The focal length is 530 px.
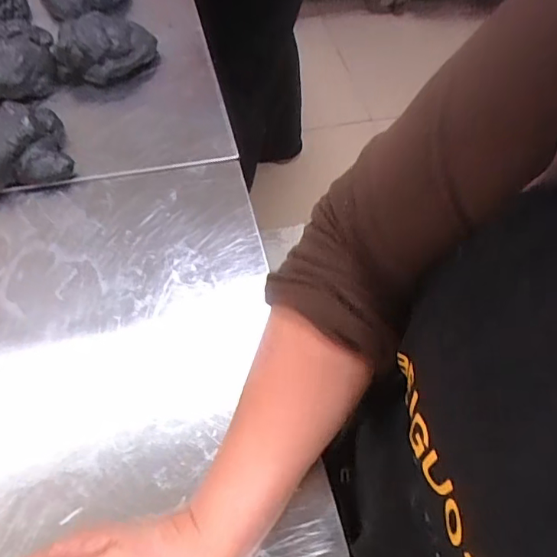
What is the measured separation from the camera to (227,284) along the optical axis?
1.518 feet

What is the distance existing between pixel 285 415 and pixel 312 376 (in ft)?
0.088

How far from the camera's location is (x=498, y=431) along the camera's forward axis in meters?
0.191

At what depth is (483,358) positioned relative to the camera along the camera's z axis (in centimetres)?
19.8

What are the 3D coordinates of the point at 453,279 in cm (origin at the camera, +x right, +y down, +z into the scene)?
(7.3, 0.1, 22.0)

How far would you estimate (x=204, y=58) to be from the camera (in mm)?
591

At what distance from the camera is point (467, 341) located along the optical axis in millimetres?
205

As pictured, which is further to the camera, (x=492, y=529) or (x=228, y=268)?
(x=228, y=268)

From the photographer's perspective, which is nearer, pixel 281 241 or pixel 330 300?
pixel 330 300

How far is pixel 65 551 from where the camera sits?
27.7 cm

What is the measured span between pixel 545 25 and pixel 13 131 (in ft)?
1.379

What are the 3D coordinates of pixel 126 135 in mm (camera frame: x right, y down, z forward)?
(-153, -144, 532)

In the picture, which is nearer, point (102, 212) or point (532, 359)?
point (532, 359)

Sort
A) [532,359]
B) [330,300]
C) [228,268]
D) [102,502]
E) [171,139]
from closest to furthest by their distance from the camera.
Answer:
[532,359], [330,300], [102,502], [228,268], [171,139]

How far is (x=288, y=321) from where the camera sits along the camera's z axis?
30.3 centimetres

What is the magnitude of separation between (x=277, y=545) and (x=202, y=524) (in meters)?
0.091

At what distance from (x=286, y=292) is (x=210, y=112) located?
0.992 ft

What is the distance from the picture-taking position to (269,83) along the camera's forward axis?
1.254m

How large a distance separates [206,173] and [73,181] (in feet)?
0.405

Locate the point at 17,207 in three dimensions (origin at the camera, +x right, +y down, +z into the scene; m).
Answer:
(-0.235, -0.064, 0.477)

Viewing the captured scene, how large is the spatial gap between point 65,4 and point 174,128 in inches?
8.60

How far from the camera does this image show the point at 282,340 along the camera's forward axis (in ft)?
0.993

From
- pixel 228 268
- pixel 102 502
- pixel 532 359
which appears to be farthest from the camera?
pixel 228 268
